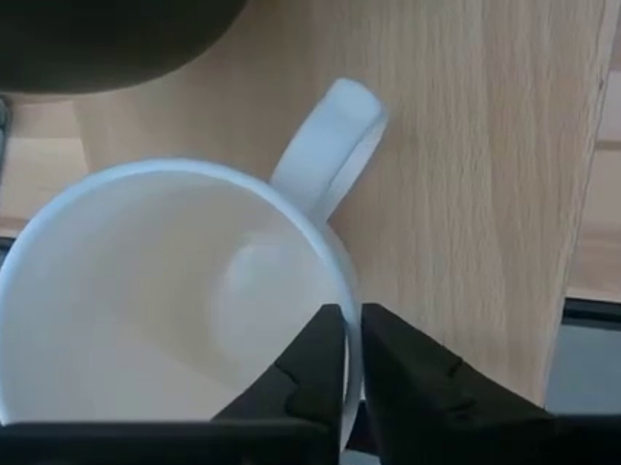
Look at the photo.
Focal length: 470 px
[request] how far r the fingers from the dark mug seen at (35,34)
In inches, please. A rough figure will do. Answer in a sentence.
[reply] It measures 3 inches.
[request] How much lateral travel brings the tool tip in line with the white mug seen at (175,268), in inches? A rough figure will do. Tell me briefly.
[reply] 2 inches to the left.
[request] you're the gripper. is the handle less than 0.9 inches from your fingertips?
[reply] No
